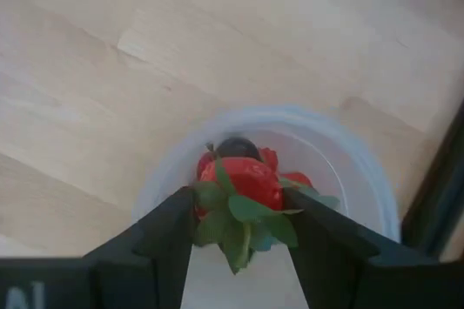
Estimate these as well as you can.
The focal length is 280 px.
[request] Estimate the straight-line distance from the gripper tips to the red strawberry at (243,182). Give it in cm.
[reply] 1.4cm
